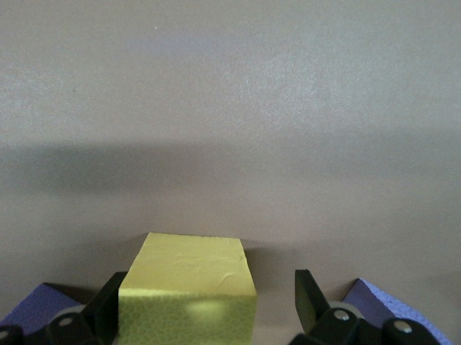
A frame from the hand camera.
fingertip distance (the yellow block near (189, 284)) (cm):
4
